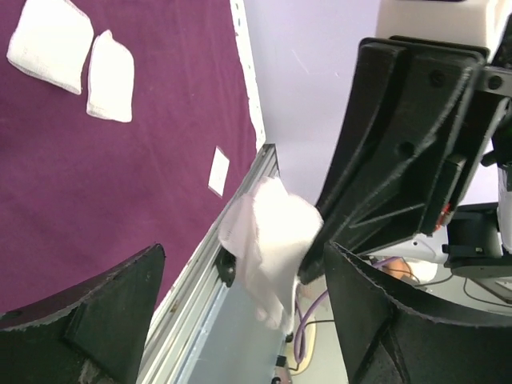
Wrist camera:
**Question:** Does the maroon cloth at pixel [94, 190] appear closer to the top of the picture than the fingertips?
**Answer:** yes

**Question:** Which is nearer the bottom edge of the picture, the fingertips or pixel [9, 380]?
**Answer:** pixel [9, 380]

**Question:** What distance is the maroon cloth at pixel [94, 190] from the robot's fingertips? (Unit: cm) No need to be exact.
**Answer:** around 19 cm

